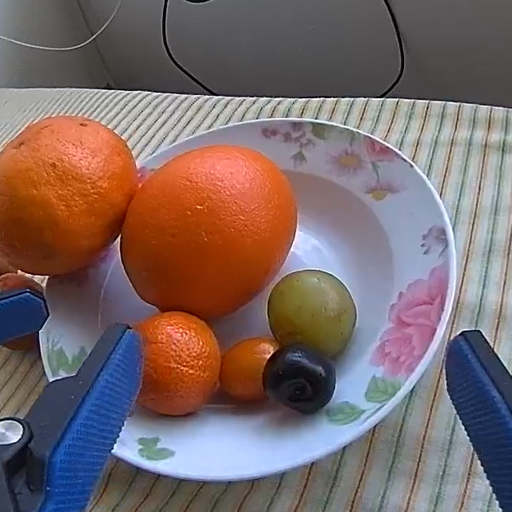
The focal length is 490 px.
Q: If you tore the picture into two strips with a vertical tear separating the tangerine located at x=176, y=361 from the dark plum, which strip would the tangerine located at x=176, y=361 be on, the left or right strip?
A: Left
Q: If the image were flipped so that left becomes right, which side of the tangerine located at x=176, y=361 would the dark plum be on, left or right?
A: Left
